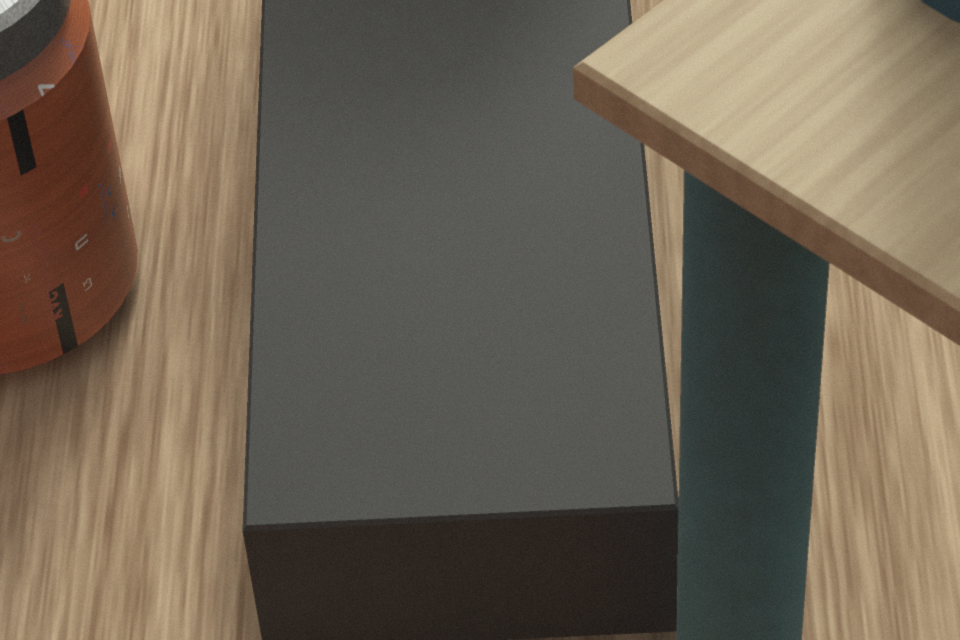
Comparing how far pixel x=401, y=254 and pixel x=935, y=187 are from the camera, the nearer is pixel x=935, y=187.
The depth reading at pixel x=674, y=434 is 22 inches.
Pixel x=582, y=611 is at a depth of 21 inches.
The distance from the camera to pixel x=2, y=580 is 21 inches.
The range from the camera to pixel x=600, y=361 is 21 inches.
